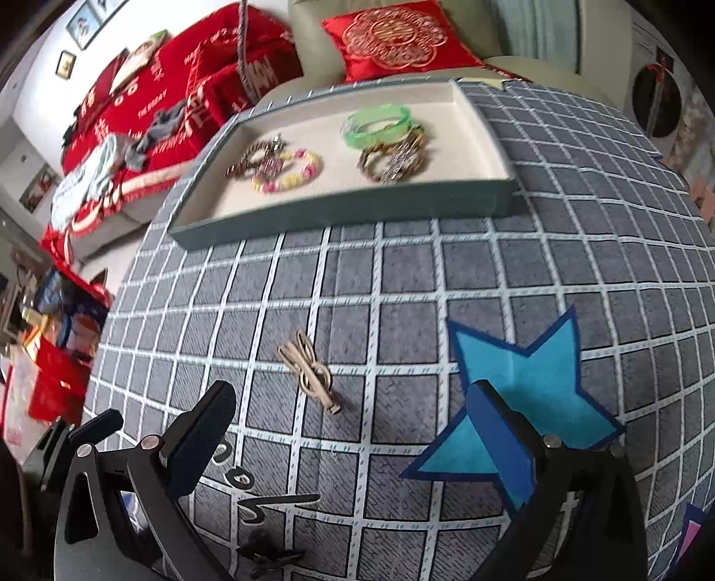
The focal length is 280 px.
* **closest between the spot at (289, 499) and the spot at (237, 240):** the spot at (289, 499)
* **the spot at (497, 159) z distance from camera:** 6 in
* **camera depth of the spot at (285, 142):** 11 in
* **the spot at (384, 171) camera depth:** 8 in
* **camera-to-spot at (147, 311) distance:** 9 in
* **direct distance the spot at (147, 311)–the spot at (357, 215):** 9 in
